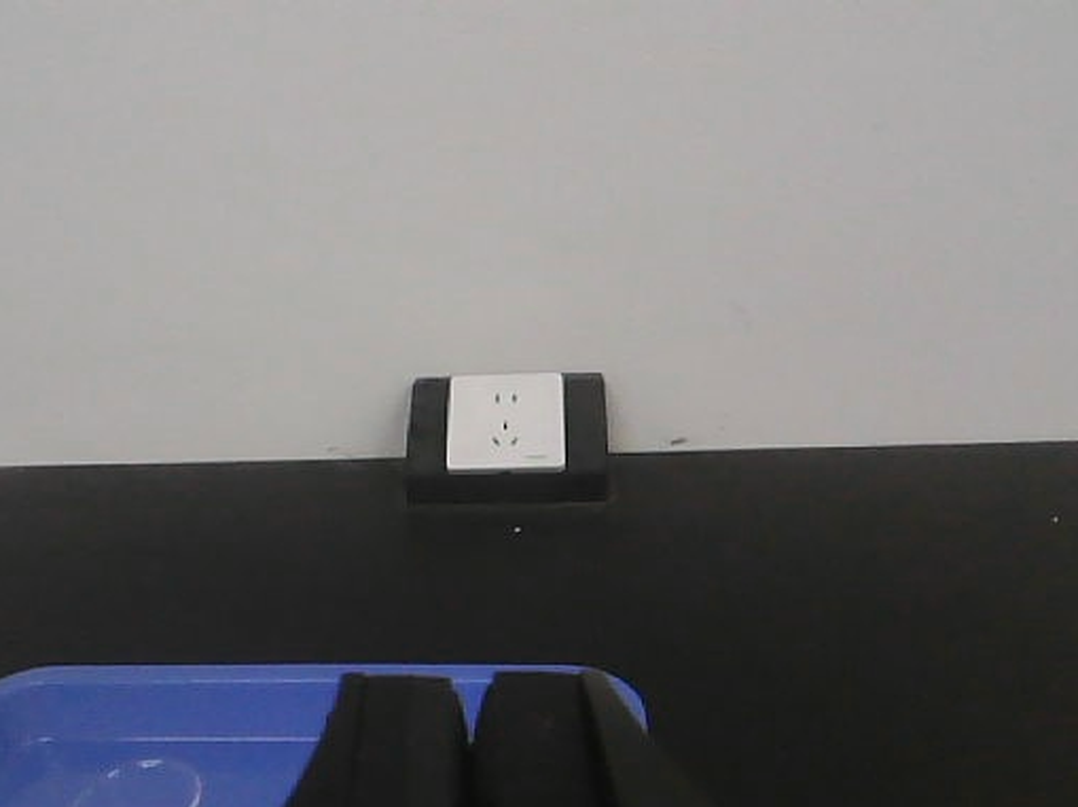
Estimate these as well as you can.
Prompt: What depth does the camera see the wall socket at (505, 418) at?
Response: Maybe 77.4 cm.

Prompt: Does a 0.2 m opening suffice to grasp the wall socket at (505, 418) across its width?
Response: Yes

